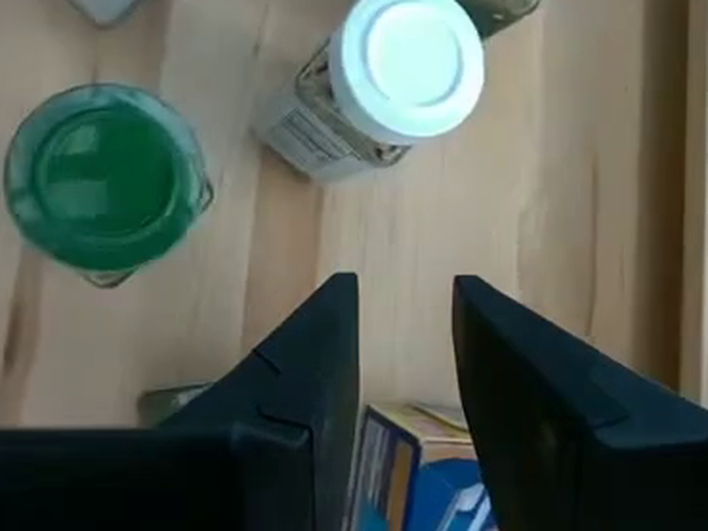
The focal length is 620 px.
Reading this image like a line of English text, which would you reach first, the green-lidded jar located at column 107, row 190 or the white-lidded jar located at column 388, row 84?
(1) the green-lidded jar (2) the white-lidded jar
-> 1
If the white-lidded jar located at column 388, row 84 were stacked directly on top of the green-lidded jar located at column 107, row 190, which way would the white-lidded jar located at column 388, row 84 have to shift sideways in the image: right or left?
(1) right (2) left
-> 2
